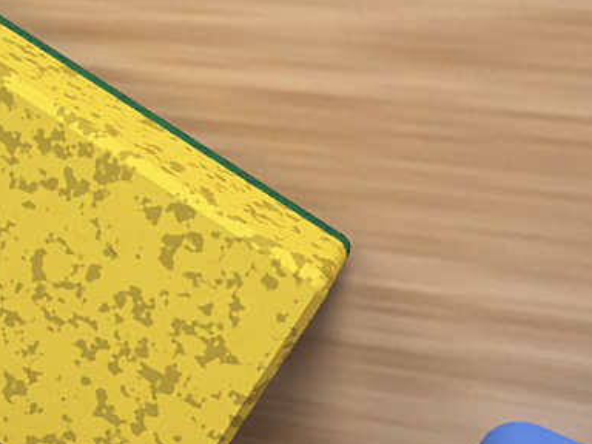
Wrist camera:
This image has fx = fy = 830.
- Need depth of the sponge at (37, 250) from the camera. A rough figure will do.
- 16 centimeters, roughly.
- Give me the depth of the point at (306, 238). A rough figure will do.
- 17 centimeters, roughly.
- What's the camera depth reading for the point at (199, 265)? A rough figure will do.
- The camera is 15 centimeters from the point at (199, 265).
